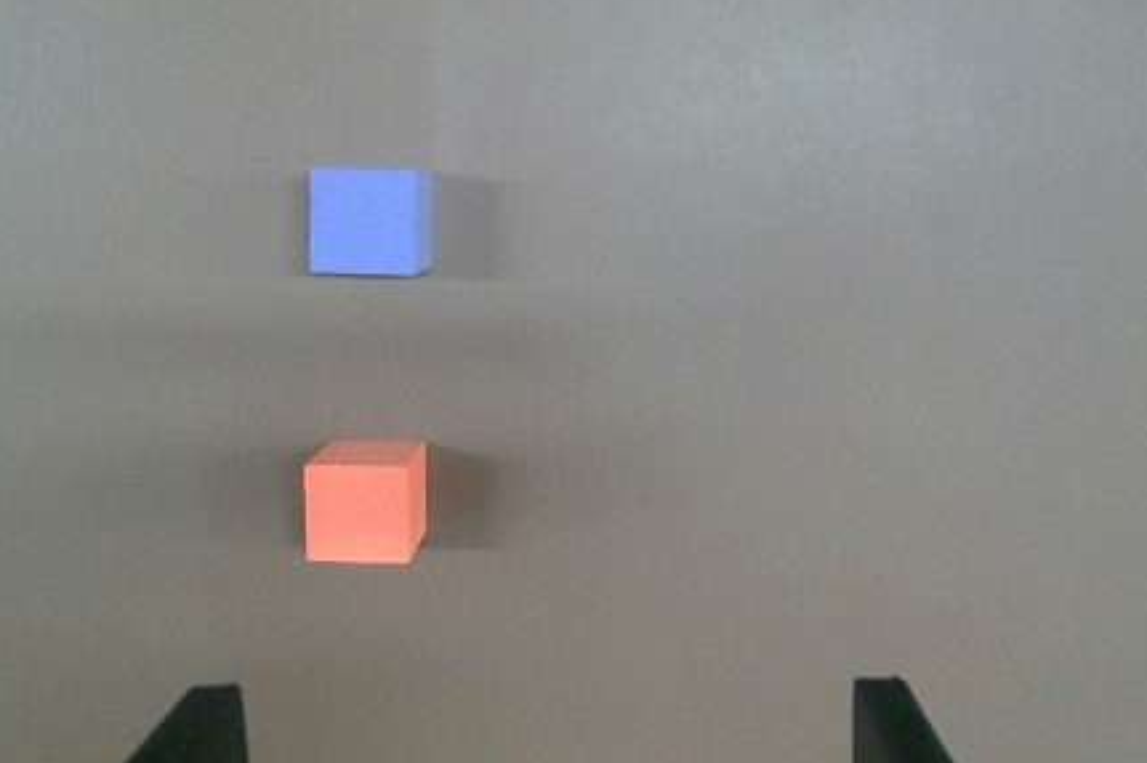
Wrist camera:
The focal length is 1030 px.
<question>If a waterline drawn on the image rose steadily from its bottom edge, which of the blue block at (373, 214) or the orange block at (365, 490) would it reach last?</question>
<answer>The blue block</answer>
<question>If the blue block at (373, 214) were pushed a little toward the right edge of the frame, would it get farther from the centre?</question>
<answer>No</answer>
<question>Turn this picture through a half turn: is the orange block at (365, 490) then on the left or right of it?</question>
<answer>Right</answer>
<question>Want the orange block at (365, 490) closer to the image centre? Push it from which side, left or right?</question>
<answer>Left</answer>
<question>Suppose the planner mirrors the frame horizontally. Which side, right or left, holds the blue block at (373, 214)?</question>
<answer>Right</answer>
